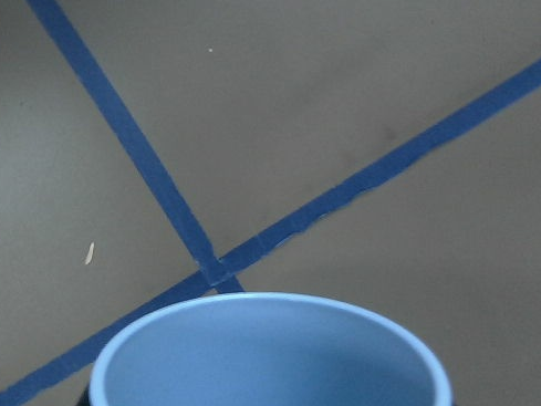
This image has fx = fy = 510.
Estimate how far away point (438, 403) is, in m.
0.116
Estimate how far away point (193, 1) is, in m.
0.209
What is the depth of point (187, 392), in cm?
13.1
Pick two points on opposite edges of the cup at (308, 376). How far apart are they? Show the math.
Real size ≈ 8.9 cm
Edges: (92, 376), (446, 376)
Size in the image = 446 - 92 = 354 px
